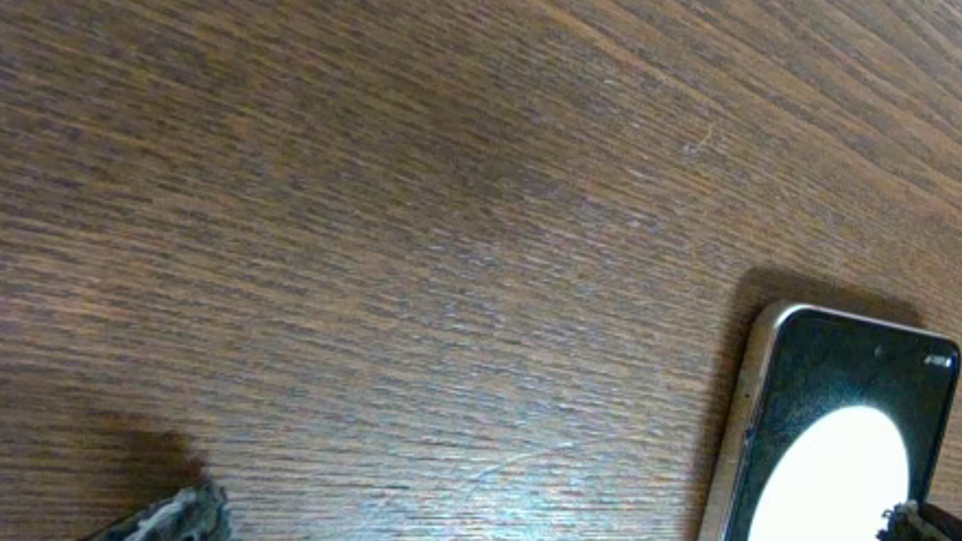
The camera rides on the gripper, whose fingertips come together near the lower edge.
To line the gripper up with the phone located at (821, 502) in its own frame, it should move 2.3 inches right and 1.7 inches down.
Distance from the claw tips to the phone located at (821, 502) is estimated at 3.5 inches.
